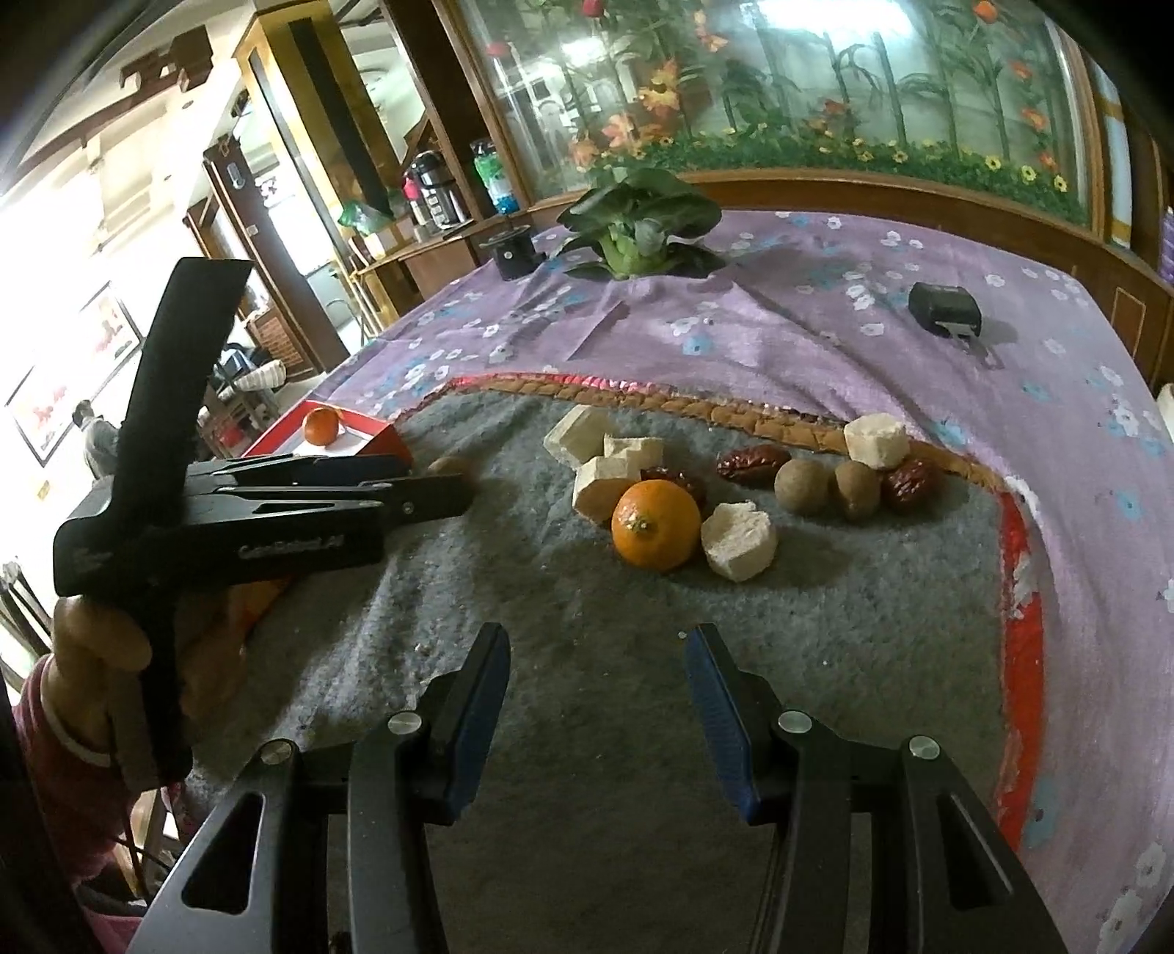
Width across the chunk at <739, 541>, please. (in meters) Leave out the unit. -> 0.026
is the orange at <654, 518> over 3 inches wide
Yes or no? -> no
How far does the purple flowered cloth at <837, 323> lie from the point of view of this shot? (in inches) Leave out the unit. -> 10.4
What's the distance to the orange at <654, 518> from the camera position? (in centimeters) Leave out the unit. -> 15.9
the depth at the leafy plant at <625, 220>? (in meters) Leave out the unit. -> 0.346
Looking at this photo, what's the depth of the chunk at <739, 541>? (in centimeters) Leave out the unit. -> 15.2
